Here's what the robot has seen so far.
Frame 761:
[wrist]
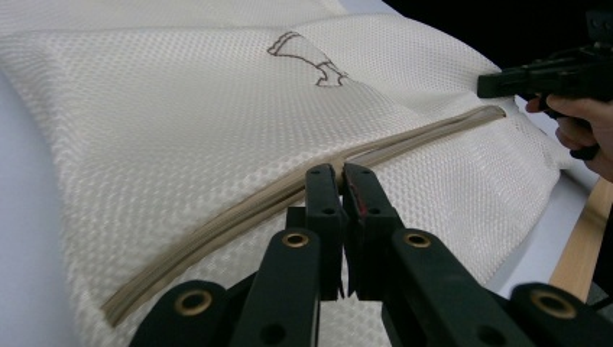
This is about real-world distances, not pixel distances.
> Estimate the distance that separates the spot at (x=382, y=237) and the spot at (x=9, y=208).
16.6cm
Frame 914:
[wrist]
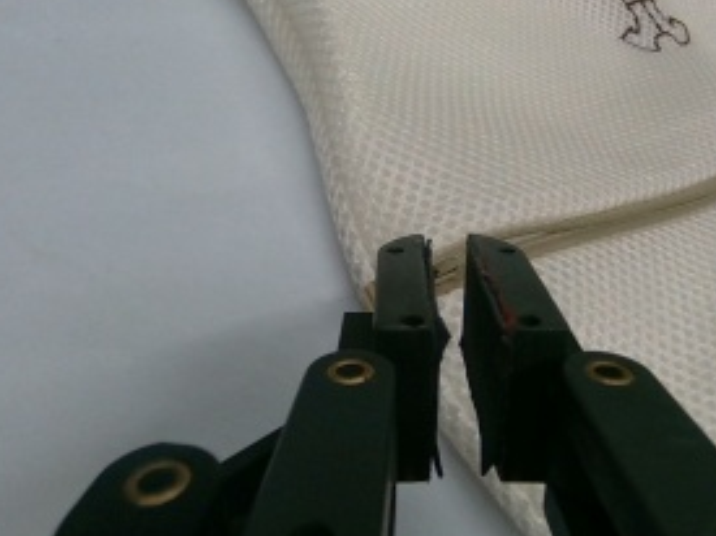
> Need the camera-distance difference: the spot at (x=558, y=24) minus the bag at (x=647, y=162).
3.7cm
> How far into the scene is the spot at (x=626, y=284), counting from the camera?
17.0cm
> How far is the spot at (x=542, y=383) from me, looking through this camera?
7.4cm
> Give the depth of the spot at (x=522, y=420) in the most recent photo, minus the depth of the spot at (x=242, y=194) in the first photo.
-6.2cm
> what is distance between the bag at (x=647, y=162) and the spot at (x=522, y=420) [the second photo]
16.3cm
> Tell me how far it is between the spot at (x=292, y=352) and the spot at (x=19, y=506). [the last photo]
6.3cm
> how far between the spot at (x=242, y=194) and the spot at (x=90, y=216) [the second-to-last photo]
5.8cm
